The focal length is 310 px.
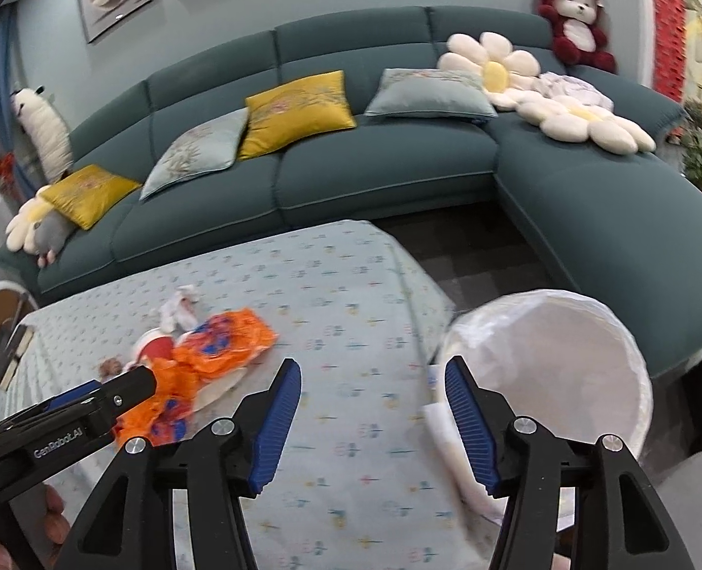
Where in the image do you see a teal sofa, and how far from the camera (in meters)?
(371, 175), 0.873 meters

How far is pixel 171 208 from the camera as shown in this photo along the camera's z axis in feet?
3.036

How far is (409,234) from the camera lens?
3.911 ft

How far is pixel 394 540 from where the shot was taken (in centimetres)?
20.6

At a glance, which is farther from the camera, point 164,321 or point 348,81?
point 348,81

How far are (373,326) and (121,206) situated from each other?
4.447 ft

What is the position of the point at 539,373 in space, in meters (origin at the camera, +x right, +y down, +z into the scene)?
(0.276, 0.132, 0.391)

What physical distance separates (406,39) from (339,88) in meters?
0.460

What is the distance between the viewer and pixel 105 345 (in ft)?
1.478

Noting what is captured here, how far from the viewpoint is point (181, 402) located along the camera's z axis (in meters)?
0.305

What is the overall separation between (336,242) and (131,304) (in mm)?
431

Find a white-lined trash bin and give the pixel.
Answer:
(549,368)

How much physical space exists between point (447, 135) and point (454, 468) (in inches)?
36.17

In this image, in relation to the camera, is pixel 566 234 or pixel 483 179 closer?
pixel 566 234

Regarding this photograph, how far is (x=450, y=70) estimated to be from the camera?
0.954m

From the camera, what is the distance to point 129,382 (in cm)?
13.3

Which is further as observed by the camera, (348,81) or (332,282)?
(348,81)

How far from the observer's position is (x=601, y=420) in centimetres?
27.7

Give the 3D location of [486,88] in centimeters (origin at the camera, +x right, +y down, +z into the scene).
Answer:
(57.0, -86.0, 108.0)

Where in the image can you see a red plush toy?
(576,23)
